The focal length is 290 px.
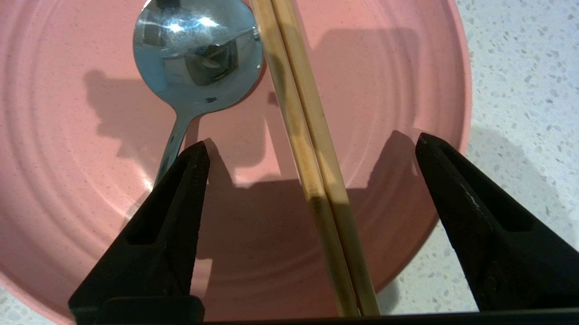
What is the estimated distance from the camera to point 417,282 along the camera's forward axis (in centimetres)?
15.9

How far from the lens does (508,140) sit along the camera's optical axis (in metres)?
0.172

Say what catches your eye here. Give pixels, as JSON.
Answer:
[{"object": "speckled countertop", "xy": [519, 90]}, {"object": "shiny metal spoon", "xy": [198, 54]}, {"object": "pink plate", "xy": [67, 158]}]

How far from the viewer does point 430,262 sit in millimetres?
160

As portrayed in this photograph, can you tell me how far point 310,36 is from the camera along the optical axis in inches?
4.28

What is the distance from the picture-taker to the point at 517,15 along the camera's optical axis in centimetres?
16.9

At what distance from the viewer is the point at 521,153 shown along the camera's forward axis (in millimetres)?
172

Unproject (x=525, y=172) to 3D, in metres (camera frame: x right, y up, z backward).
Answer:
(0.142, -0.003, -0.172)

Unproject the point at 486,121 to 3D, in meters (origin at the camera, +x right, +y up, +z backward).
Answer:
(0.116, 0.027, -0.169)

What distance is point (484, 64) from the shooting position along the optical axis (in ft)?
0.553

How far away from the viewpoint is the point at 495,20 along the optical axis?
168 mm
